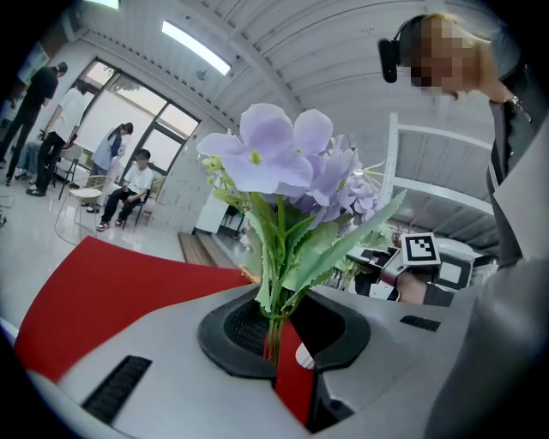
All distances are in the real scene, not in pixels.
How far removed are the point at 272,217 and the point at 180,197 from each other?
2842 millimetres

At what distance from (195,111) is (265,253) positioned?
3.616 m

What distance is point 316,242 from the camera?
3.39 inches

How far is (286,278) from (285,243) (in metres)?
0.025

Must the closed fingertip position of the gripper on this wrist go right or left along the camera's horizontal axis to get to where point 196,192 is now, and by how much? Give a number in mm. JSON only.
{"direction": "left", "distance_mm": 1666}

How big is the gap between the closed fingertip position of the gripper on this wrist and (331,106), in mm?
2271

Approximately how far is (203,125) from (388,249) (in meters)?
3.487

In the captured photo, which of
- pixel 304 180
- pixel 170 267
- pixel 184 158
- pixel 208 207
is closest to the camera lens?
pixel 304 180

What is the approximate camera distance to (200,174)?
7.475 feet

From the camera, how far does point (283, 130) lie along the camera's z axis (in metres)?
0.067

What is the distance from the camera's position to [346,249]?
7.7cm

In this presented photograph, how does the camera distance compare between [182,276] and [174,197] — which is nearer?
[182,276]

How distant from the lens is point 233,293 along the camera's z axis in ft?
0.261

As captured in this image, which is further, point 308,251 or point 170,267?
point 170,267

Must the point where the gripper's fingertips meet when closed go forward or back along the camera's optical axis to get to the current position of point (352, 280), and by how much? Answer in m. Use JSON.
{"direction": "forward", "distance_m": 0.143}

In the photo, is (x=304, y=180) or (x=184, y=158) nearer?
(x=304, y=180)

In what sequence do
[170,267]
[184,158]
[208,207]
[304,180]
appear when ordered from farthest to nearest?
1. [208,207]
2. [184,158]
3. [170,267]
4. [304,180]

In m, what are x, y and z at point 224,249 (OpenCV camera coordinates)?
(-1.013, 0.562, 2.276)

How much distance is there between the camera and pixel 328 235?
0.282ft

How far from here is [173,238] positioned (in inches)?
77.02

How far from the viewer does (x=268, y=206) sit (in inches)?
3.20

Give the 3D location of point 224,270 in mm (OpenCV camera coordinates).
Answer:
(-206, 195, 450)

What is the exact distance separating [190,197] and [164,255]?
1.286 metres

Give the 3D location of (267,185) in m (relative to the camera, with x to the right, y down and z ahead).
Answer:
(-0.006, -0.017, 0.065)

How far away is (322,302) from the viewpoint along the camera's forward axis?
7.0 centimetres

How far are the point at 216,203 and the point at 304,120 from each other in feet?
9.573

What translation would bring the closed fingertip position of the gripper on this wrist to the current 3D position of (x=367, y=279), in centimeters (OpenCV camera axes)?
(17.9, 7.4, 11.9)
